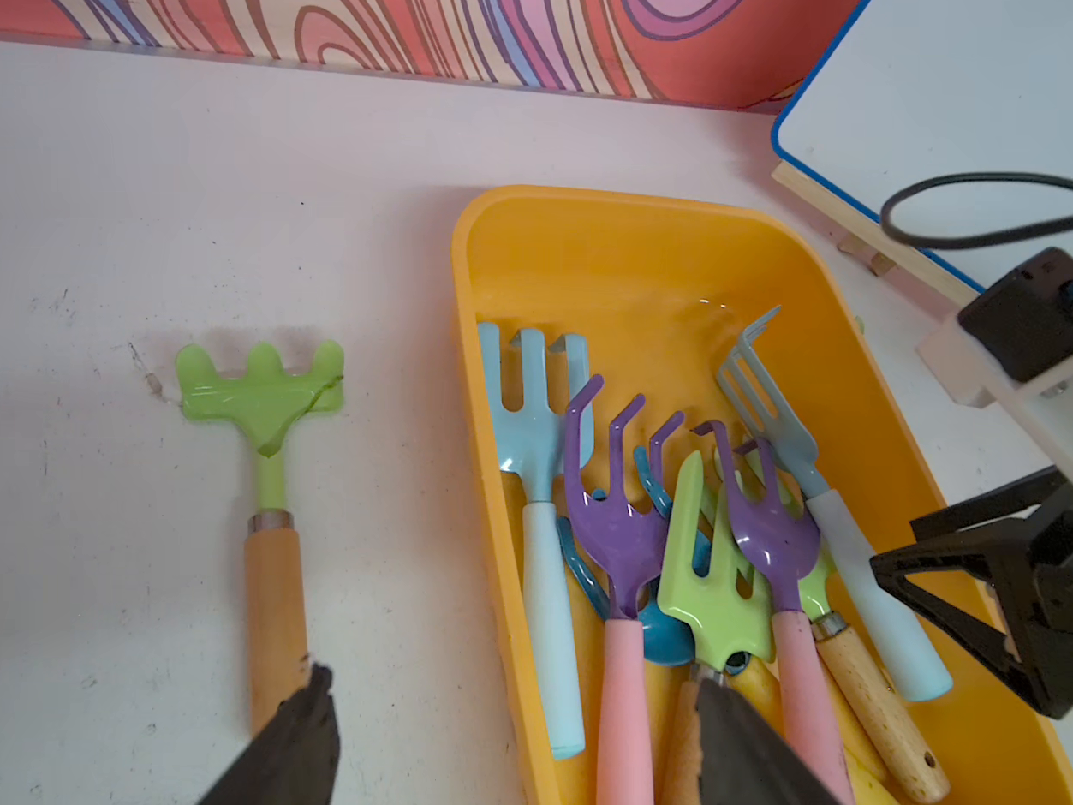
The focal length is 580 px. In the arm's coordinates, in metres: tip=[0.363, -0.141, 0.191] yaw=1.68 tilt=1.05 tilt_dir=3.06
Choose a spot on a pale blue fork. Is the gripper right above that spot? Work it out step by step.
Pale blue fork: pixel (536, 462)
Spot straight below the gripper: (383, 751)
Gap right in the image: about 0.061 m
Gap up in the image: about 0.118 m
Image right, in the arm's axes = (cos(yaw), sin(yaw)) = (cos(1.68), sin(1.68)) = (-0.109, 0.994)
Image up, in the arm's axes = (-sin(yaw), cos(yaw)) = (-0.994, -0.109)
Move = gap right * image right + gap up * image up = 0.061 * (-0.109, 0.994) + 0.118 * (-0.994, -0.109) = (-0.124, 0.048) m
Goal = tip + move = (0.363, -0.141) + (-0.124, 0.048) = (0.239, -0.093) m
Length of the move = sqrt((-0.124)^2 + 0.048^2) = 0.133 m
Lined up (within 0.02 m)? 0.133 >= 0.02, so no
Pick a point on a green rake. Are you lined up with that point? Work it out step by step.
Green rake: pixel (271, 504)
Spot straight below the gripper: (383, 751)
Gap right in the image: about -0.061 m
Gap up in the image: about 0.089 m
Image right, in the arm's axes = (cos(yaw), sin(yaw)) = (cos(1.68), sin(1.68)) = (-0.109, 0.994)
Image up, in the arm's axes = (-sin(yaw), cos(yaw)) = (-0.994, -0.109)
Move = gap right * image right + gap up * image up = -0.061 * (-0.109, 0.994) + 0.089 * (-0.994, -0.109) = (-0.082, -0.070) m
Goal = tip + move = (0.363, -0.141) + (-0.082, -0.070) = (0.281, -0.211) m
Length of the move = sqrt((-0.082)^2 + (-0.070)^2) = 0.108 m
Lined up (within 0.02 m)? 0.108 >= 0.02, so no
